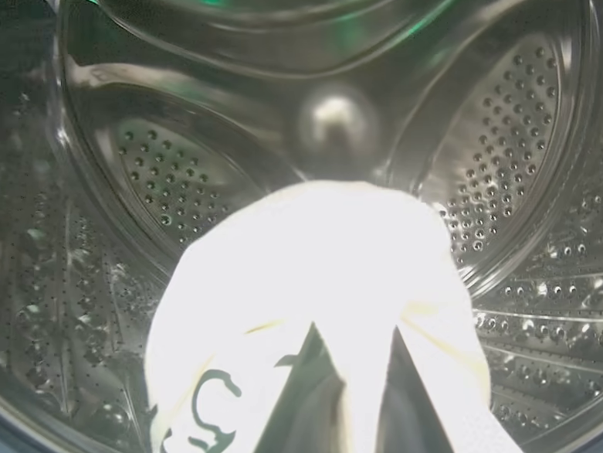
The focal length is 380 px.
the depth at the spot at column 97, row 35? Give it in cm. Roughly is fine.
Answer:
About 36 cm.
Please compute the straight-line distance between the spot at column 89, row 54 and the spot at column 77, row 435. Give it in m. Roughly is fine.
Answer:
About 0.31 m.
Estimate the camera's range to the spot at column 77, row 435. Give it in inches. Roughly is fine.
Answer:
About 7 in.
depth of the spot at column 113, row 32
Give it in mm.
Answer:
About 361 mm.
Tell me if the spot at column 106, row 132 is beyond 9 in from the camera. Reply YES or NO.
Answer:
YES.
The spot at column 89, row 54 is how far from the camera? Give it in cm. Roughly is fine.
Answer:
About 36 cm.
